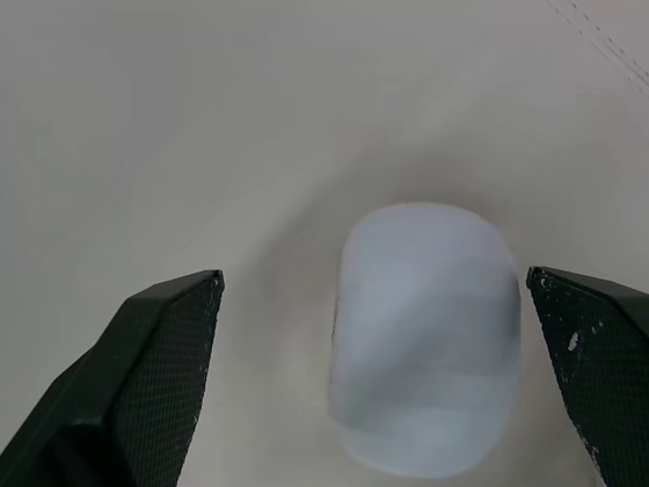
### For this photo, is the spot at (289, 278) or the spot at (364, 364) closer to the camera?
The spot at (364, 364)

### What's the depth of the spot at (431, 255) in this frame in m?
0.090 m

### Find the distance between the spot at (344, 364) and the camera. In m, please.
0.090 m

